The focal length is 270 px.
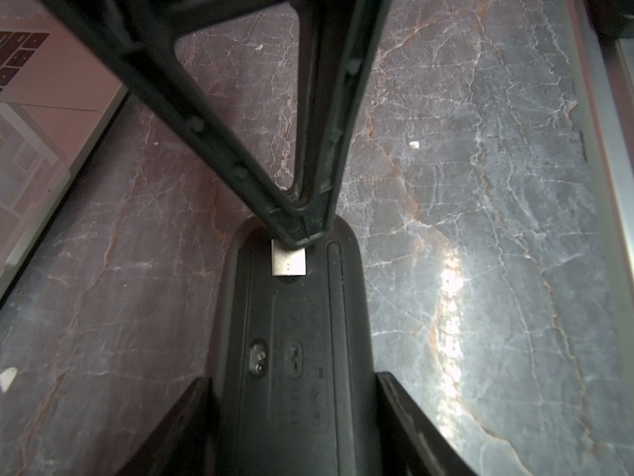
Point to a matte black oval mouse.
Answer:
(285, 350)

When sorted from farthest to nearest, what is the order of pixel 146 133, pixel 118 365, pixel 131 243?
pixel 146 133 > pixel 131 243 > pixel 118 365

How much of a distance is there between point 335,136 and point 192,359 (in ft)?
0.322

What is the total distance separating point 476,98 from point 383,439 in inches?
6.37

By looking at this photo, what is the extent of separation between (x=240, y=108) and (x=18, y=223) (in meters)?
0.132

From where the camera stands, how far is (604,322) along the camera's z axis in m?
0.110

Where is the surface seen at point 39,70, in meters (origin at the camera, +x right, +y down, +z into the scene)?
(-0.198, -0.112, 0.171)

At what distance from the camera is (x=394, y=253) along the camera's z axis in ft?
0.399

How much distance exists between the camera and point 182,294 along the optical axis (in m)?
0.117

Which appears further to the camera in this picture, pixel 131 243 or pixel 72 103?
pixel 72 103

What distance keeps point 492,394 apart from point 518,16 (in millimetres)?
208

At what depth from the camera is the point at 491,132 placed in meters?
0.145

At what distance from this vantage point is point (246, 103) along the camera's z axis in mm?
161

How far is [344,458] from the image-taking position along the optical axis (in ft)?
0.235

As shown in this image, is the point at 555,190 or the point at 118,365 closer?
the point at 118,365

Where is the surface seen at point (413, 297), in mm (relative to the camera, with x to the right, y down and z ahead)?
(39, 23, 114)

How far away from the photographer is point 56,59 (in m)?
0.175

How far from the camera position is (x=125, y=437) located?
0.315 ft

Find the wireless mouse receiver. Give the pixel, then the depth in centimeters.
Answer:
(288,258), 9.4 centimeters
